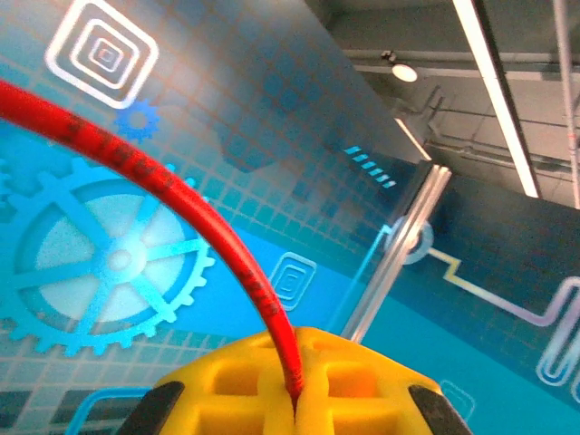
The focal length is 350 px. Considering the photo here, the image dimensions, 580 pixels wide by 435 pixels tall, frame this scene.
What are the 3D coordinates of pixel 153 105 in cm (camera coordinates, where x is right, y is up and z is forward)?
(-16.6, 13.6, 42.7)

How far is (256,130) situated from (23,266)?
341 millimetres

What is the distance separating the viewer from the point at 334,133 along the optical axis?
633 mm

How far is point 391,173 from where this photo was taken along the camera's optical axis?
78.2 cm

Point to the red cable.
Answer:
(181, 195)

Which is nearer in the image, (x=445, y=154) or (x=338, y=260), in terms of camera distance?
(x=338, y=260)

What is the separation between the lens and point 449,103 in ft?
12.415

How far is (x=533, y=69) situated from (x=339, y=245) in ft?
8.148

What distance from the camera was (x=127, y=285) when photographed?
1.597ft

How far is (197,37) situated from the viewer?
42.9cm

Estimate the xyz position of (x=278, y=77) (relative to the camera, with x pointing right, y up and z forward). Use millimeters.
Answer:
(-17, 206, 521)

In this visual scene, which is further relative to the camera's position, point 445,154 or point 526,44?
point 445,154

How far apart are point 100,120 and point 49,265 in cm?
18.2

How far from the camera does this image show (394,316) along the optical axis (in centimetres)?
83.6

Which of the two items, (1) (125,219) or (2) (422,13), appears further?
(2) (422,13)

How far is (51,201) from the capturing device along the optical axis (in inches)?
15.52

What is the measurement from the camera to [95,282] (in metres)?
0.457

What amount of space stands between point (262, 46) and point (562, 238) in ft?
2.157
